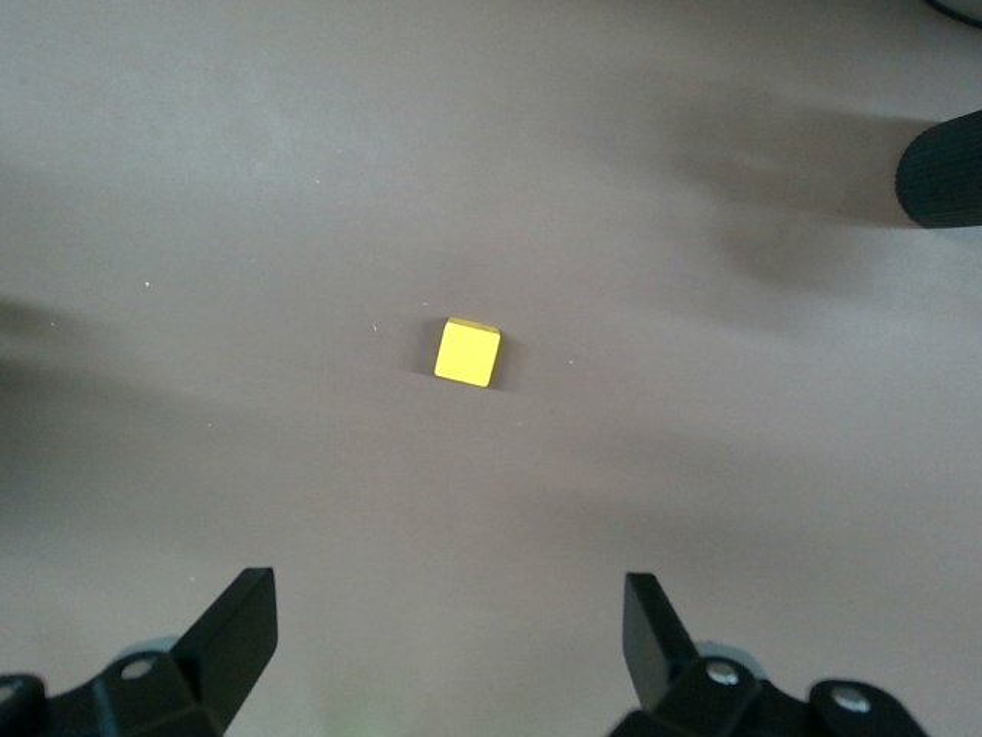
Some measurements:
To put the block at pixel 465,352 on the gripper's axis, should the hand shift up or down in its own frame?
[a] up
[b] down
[a] up
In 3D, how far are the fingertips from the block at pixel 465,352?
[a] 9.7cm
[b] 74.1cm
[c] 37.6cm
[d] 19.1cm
[c] 37.6cm
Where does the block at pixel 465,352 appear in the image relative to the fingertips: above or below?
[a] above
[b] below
[a] above
